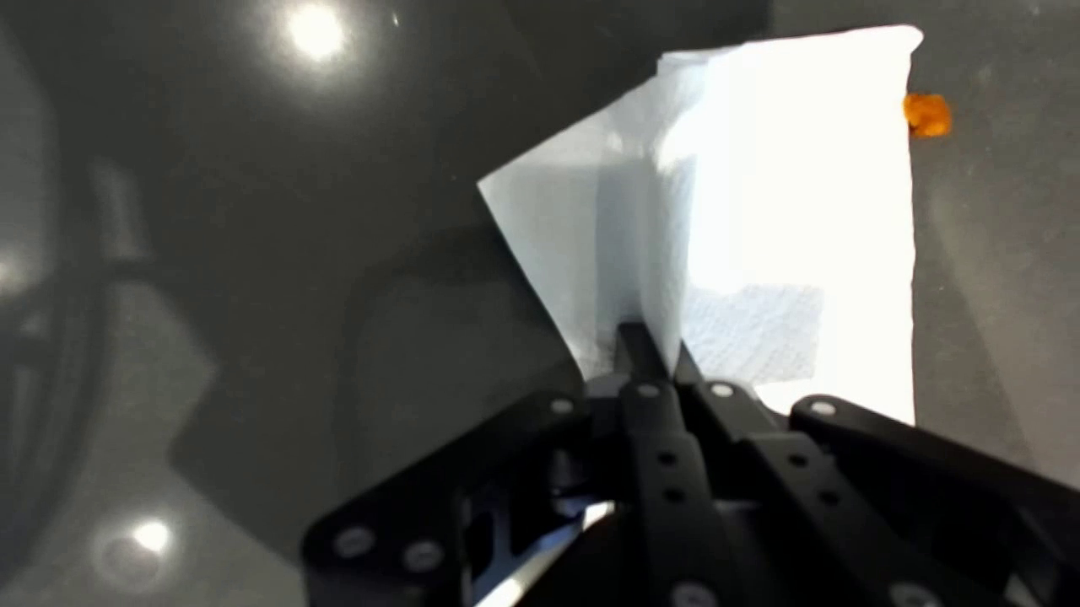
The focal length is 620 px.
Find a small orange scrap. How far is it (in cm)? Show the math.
Location: (928, 112)
Endpoints: (927, 94), (927, 137)
Apparent span = 137 - 94 = 43 px
Real span: about 1.1 cm
Distance = focal length * real span / apparent span = 620 * 1.1 / 43 = 15.9 cm
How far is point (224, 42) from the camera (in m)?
0.147
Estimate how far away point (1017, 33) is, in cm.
15.6
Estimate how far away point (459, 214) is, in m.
0.160
